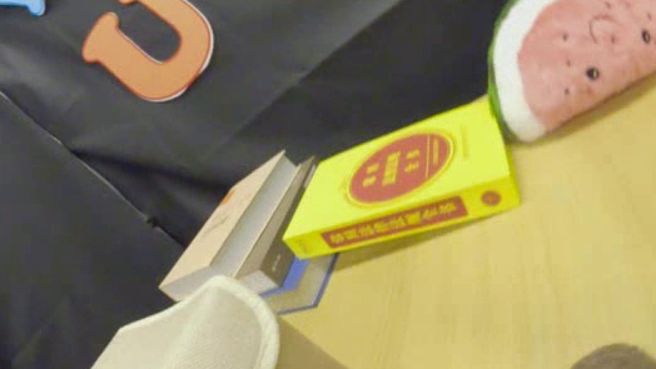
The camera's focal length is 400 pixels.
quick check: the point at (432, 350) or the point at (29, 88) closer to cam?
The point at (432, 350)
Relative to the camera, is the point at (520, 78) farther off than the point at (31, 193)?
No
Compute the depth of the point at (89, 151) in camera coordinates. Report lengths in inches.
About 36.5 inches
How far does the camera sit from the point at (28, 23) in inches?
About 30.5 inches
